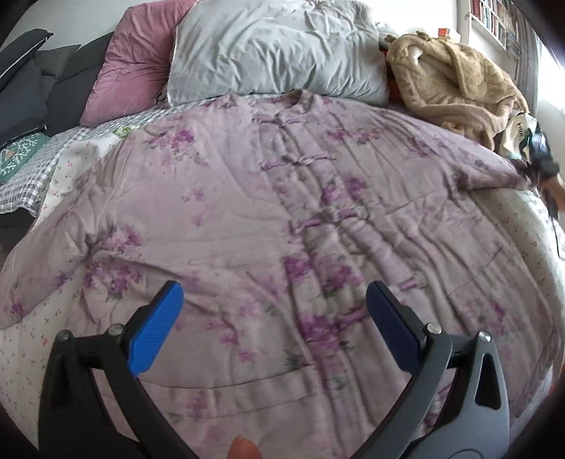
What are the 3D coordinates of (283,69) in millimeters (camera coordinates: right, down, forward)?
(26, -459, 527)

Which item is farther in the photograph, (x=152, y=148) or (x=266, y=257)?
(x=152, y=148)

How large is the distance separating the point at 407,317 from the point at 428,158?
0.357 metres

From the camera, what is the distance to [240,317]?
148 mm

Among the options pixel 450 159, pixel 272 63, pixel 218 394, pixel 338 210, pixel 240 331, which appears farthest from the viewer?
pixel 272 63

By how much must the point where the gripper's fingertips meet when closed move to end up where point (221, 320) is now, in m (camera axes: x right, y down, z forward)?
(-0.038, 0.035, 0.014)

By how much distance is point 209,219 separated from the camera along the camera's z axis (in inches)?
8.17

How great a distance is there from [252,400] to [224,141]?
30.8 cm

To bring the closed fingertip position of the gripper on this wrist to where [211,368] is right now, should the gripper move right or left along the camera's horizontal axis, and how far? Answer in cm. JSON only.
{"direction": "left", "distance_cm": 4.2}

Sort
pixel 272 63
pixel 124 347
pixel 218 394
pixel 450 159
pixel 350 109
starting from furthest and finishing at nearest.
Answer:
pixel 272 63
pixel 350 109
pixel 450 159
pixel 218 394
pixel 124 347

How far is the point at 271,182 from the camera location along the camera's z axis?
10.52 inches

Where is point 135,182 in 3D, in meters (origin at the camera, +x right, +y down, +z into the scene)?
(-0.158, -0.048, 0.209)

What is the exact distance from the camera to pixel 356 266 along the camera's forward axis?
0.186 metres

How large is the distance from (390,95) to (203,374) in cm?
93.7

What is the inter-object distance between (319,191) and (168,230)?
0.173 meters

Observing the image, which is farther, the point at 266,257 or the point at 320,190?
the point at 320,190

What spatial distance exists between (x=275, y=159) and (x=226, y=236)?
151 mm

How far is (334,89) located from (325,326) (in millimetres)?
709

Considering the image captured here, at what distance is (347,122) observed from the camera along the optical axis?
0.361 metres

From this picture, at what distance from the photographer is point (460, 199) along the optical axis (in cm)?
25.2

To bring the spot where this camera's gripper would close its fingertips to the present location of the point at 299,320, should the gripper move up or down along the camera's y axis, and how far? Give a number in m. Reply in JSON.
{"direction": "down", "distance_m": 0.036}

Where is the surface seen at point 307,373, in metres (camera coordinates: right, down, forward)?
(0.023, 0.101, 0.121)

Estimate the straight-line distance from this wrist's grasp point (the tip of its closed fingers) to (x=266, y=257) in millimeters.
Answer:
61

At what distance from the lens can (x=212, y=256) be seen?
184mm

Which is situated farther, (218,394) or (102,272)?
(102,272)

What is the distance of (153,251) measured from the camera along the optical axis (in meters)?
0.175

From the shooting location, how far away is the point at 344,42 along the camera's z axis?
1.784ft
